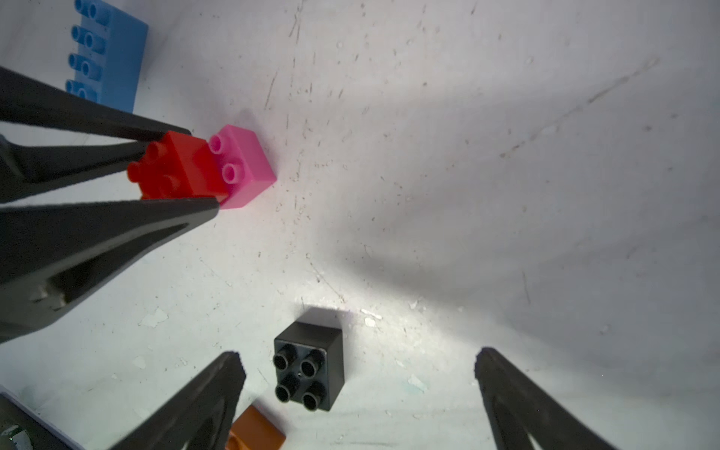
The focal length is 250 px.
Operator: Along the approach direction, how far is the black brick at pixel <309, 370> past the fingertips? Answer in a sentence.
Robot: The along-axis distance from the fingertips to the black brick at pixel <309, 370> works out to 19 millimeters.
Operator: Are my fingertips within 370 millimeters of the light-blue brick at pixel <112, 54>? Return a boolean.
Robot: true
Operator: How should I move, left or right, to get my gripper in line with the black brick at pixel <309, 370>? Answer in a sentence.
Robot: To grasp the black brick at pixel <309, 370>, the jaws have to slide left.
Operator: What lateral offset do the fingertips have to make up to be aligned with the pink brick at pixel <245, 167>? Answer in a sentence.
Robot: The arm's lateral step to align the jaws with the pink brick at pixel <245, 167> is 57 millimeters to the left.
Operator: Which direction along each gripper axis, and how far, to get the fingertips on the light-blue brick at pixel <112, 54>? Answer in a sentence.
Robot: Move the gripper 155 millimeters to the left, 104 millimeters up and 123 millimeters forward.
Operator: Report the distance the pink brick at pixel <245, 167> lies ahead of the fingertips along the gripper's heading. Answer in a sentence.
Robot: The axial distance from the jaws to the pink brick at pixel <245, 167> is 62 millimeters.
